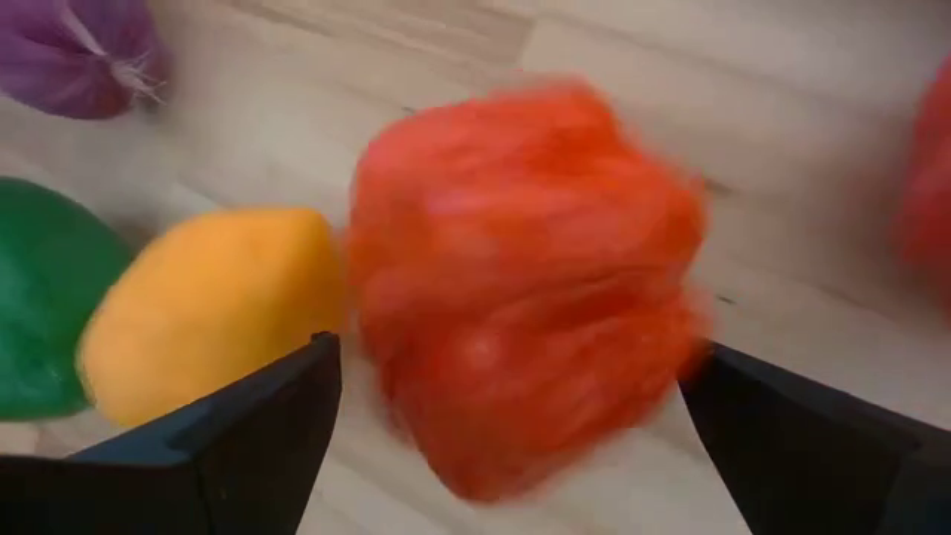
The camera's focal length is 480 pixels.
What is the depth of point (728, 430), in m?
0.089
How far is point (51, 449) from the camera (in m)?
0.194
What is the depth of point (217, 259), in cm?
11.8
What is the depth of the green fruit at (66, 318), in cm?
15.0
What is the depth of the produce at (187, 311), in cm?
12.1
